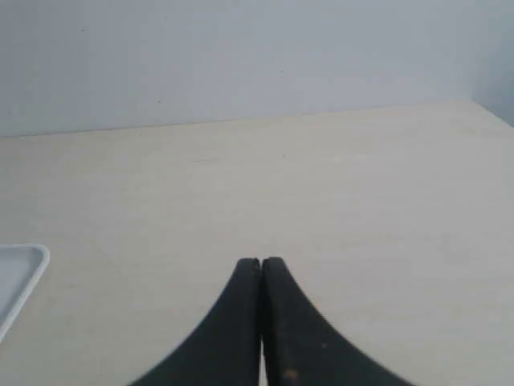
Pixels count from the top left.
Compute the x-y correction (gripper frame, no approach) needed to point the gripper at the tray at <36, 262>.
left by 220 mm, then down by 149 mm
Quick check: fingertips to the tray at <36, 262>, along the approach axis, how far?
249 mm
